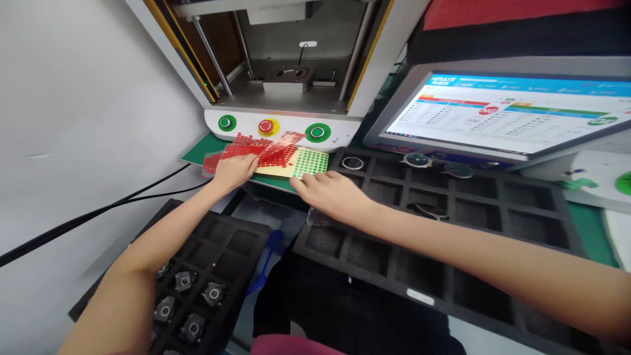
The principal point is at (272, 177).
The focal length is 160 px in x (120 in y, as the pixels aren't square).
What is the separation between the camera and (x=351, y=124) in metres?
0.35

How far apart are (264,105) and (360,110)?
0.23m

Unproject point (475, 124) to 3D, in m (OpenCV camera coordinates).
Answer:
(0.326, -0.114, 0.253)

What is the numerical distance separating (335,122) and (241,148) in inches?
9.52

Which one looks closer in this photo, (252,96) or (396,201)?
(396,201)

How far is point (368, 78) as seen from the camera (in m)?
0.25

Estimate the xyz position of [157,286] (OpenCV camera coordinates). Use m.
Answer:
(-0.247, 0.311, 0.342)

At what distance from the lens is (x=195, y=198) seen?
0.29 m

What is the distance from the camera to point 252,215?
3.377 feet

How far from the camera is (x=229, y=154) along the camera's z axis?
42.1 cm

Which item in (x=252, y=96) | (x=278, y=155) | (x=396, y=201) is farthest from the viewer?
(x=252, y=96)

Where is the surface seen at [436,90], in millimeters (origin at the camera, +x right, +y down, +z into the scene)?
(240, -168, 229)

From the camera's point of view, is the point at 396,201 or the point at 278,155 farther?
the point at 278,155

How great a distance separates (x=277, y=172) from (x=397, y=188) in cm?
24.9

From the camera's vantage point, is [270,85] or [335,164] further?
[270,85]

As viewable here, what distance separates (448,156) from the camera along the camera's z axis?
12.68 inches

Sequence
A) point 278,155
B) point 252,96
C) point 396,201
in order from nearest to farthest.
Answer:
point 396,201
point 278,155
point 252,96

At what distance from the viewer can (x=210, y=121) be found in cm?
45.1

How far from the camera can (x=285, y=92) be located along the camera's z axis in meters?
0.41

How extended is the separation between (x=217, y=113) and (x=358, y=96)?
1.134 ft

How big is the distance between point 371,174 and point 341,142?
0.12 metres

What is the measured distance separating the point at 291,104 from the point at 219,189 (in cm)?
33.8

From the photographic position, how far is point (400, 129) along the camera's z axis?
1.025 ft
